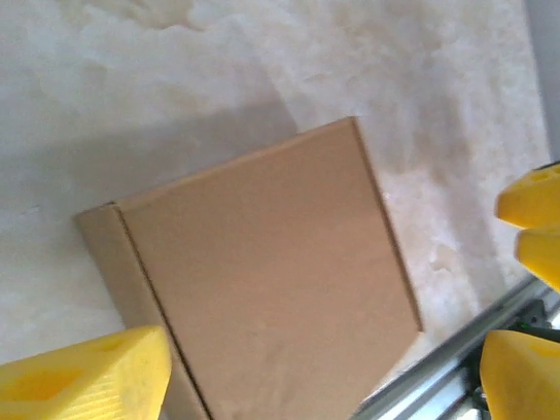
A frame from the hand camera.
- The gripper tips — how far from the box located at x=264, y=259? Roughly is fine.
- 10 centimetres
